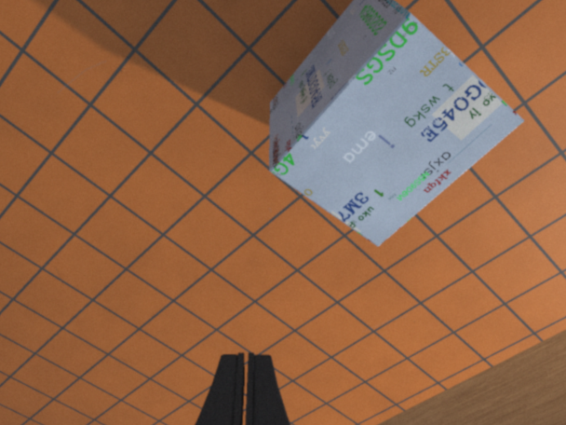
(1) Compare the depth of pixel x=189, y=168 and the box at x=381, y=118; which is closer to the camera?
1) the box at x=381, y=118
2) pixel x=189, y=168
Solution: 1) the box at x=381, y=118
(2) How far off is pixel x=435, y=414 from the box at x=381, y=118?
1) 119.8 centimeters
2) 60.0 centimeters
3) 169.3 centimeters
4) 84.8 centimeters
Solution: 3) 169.3 centimeters
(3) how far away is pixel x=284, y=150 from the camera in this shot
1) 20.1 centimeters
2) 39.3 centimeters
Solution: 1) 20.1 centimeters
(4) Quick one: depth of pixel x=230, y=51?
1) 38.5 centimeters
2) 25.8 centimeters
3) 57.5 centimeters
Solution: 2) 25.8 centimeters
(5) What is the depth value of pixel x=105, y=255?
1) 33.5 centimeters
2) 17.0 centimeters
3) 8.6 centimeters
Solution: 1) 33.5 centimeters
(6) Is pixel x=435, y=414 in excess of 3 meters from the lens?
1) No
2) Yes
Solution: 1) No
